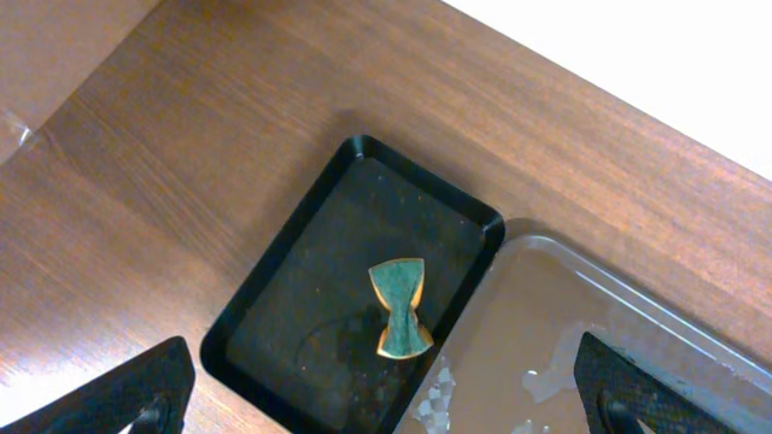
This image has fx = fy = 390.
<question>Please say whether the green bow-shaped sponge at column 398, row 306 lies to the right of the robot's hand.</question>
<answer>Yep.</answer>
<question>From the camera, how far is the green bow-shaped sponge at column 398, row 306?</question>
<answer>Depth: 37.2 centimeters.</answer>
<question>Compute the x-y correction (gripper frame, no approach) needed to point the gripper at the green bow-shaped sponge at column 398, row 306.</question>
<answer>Move 1.1 centimeters right and 16.8 centimeters down.</answer>
